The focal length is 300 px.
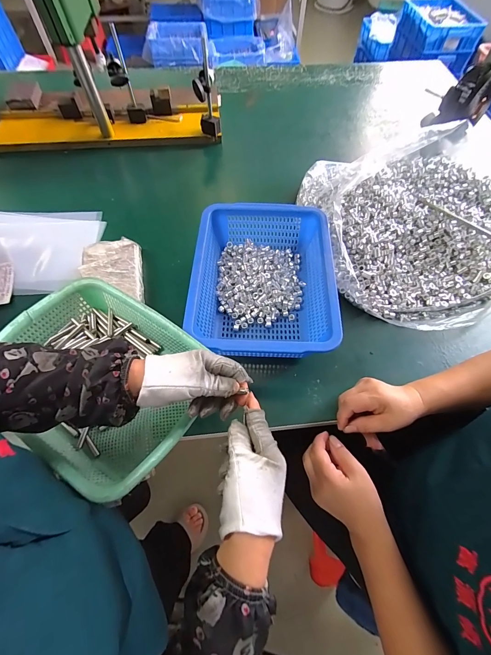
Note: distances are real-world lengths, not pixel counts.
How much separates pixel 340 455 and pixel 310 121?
3.119ft

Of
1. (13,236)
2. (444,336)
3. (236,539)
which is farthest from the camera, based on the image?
(13,236)

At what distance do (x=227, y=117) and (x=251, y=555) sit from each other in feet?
3.530

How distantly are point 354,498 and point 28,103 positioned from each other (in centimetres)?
129.8

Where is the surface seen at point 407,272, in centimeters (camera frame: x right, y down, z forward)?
(32.4, -10.8, 59.9)

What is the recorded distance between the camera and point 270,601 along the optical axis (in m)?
0.236

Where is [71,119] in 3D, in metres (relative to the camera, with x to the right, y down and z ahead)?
(-0.504, -0.603, 0.912)

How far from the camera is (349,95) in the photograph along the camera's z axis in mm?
1044

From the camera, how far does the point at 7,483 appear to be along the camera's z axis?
0.206 metres

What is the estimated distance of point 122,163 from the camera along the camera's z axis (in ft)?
2.741

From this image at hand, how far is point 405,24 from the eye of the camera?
1.992 metres

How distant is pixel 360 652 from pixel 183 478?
2.574ft

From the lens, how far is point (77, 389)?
289 millimetres

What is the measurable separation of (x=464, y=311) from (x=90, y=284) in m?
0.675

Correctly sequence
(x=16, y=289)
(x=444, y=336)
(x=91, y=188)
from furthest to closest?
(x=91, y=188), (x=16, y=289), (x=444, y=336)

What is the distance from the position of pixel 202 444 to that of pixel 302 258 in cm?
76.8

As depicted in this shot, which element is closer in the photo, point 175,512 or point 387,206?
point 387,206

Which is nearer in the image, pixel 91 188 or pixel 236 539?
pixel 236 539

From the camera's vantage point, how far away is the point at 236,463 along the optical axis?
266 mm

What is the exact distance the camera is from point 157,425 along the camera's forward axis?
41.5 cm

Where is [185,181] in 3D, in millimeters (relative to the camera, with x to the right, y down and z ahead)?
(-158, -383, 816)

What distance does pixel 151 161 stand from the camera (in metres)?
0.853

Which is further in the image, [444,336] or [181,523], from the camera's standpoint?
[181,523]
